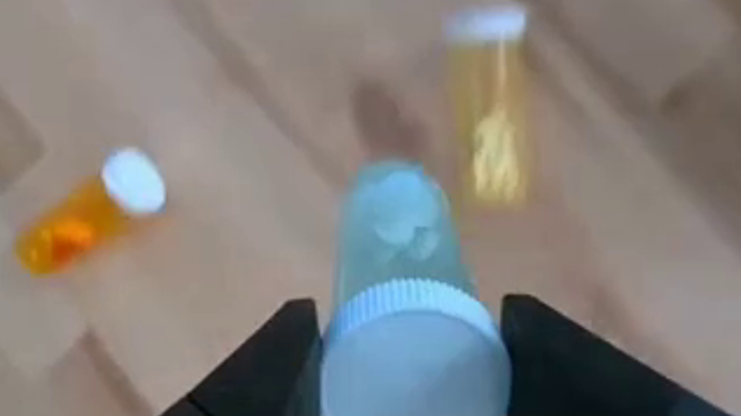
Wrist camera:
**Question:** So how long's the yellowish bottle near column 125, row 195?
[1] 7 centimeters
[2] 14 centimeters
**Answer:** 1

